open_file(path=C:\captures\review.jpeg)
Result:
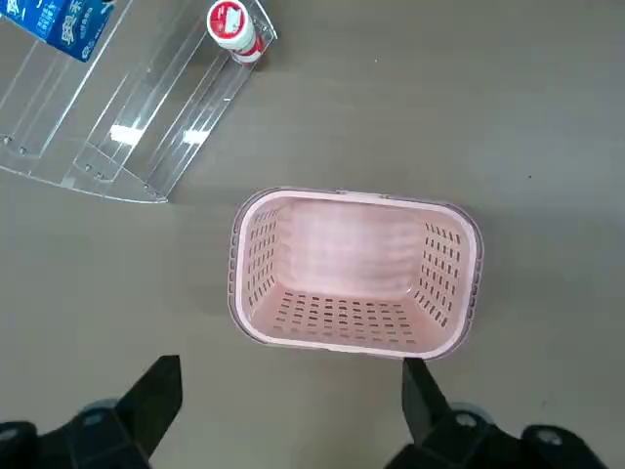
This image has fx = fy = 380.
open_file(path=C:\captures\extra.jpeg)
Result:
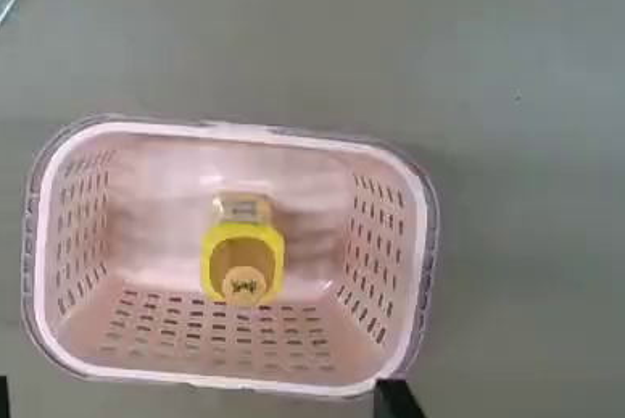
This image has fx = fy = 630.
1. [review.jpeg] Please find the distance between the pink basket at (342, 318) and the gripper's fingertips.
41.1 cm
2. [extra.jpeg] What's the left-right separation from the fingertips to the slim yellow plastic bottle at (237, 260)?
1.0 cm to the right
